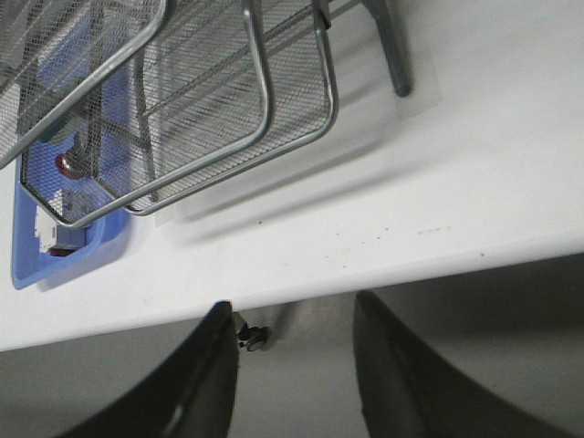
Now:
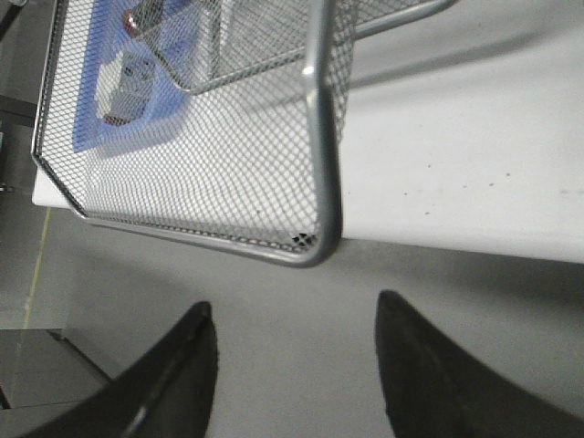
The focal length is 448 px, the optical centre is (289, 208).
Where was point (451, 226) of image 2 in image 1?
[361, 272]
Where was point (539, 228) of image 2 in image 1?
[413, 258]
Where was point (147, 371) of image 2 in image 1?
on the gripper
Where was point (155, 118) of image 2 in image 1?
[105, 240]
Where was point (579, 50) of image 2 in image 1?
[406, 147]
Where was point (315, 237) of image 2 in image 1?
moved
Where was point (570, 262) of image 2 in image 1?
[437, 275]
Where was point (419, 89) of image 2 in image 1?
[318, 184]
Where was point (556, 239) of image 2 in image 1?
[424, 263]
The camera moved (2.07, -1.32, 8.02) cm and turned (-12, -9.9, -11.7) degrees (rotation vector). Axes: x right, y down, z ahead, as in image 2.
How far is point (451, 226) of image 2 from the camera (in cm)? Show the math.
Match in image 1: (361, 272)
Lens distortion: small
Corrected for the turn = (361, 272) rotated by (12, 9.9, 11.7) degrees = (436, 201)
Parallax in y = 201 - 226 = -25 px
Pixels from centre = 201 - 208 = -7 px
Depth = (focal length × move down - pixels from centre × move ahead) / parallax = (448 × (-1.32) - (-7) × 8.02) / (-25) = (-591.36 - (-56.14)) / (-25) = -535.22 / (-25) = 21.4 cm
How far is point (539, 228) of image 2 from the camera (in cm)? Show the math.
Match in image 1: (413, 258)
Lens distortion: small
Corrected for the turn = (413, 258) rotated by (12, 9.9, 11.7) degrees = (496, 198)
Parallax in x = 496 - 539 = -43 px
Pixels from centre = 496 - 289 = 207 px
Depth = (focal length × move right - pixels from centre × move ahead) / parallax = (448 × 2.07 - 207 × 8.02) / (-43) = (927.36 - 1660.14) / (-43) = -732.78 / (-43) = 17.0 cm
